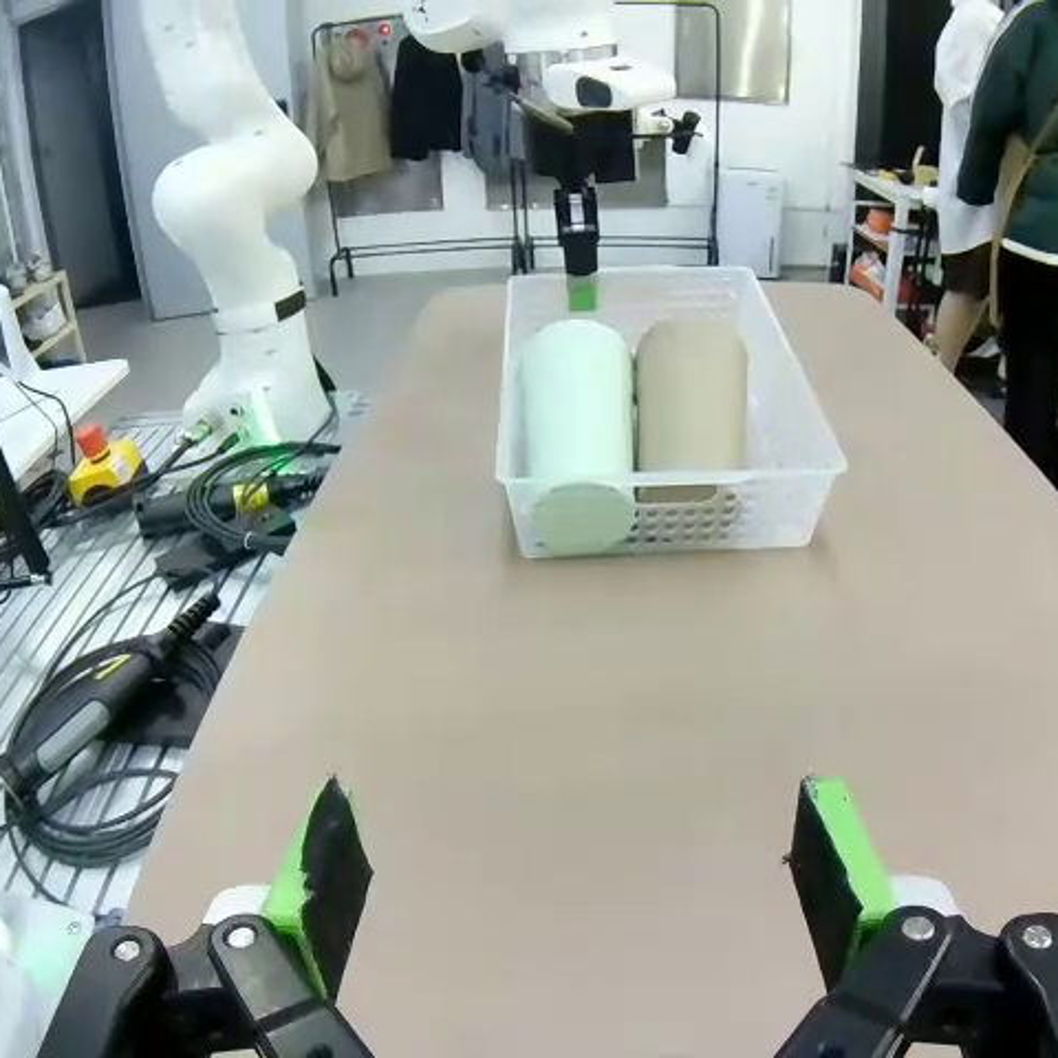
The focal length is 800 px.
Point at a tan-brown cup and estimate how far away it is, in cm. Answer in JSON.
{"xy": [691, 397], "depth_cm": 52.1}
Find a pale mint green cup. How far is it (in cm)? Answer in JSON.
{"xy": [576, 430], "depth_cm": 49.3}
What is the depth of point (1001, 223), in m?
1.660
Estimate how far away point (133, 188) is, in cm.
330.6
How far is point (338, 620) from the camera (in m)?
0.473
